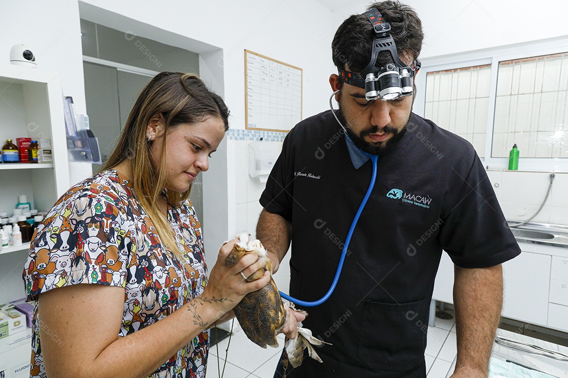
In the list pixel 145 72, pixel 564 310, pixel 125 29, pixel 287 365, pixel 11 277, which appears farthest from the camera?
pixel 145 72

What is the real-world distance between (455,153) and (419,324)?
0.57 meters

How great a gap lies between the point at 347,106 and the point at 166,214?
66cm

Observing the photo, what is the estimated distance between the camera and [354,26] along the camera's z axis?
95 centimetres

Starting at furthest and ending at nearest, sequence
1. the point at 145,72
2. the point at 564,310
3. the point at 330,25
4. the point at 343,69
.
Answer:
1. the point at 330,25
2. the point at 145,72
3. the point at 564,310
4. the point at 343,69

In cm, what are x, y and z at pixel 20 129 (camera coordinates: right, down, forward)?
(-121, -27, 153)

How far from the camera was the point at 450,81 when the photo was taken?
3307mm

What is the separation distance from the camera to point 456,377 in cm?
92

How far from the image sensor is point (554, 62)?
9.20 feet

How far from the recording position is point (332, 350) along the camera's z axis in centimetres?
112

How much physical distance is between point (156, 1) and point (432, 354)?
3152 mm

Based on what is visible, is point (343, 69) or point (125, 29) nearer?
point (343, 69)

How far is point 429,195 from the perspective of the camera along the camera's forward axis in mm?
1031

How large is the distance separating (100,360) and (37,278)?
208 mm

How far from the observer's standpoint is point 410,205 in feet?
3.45

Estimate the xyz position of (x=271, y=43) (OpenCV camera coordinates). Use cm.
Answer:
(-11, -127, 289)

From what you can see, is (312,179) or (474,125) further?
(474,125)

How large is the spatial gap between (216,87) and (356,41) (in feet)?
5.97

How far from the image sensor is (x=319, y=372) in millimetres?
1148

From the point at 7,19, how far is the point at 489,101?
3.53 meters

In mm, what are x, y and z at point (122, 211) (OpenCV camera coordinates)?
(-387, 54, 796)

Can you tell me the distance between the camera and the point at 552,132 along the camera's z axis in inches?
113
